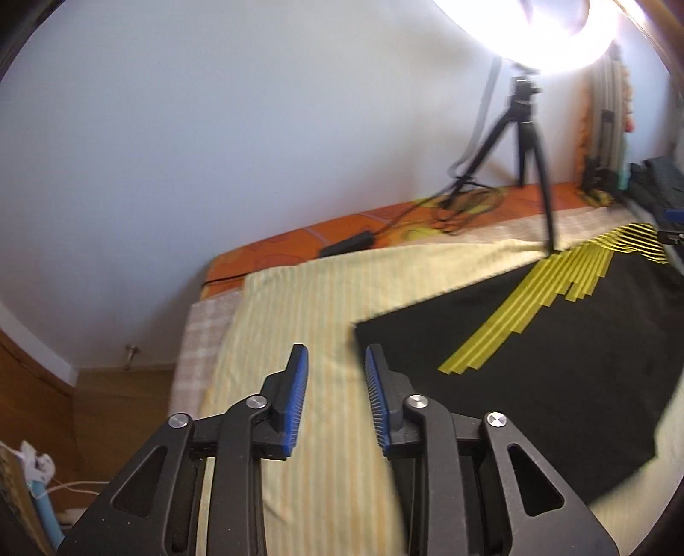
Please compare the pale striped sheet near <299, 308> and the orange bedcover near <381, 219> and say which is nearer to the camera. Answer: pale striped sheet
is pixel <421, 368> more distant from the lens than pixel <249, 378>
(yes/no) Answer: No
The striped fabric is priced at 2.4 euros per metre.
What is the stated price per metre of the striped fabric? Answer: The striped fabric is priced at 2.4 euros per metre.
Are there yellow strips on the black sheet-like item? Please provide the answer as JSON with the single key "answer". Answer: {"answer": "yes"}
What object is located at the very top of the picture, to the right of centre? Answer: A lit ring light
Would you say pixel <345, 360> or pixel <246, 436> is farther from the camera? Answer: pixel <345, 360>
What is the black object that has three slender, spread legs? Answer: A tripod stand
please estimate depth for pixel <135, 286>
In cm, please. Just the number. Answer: 41.2
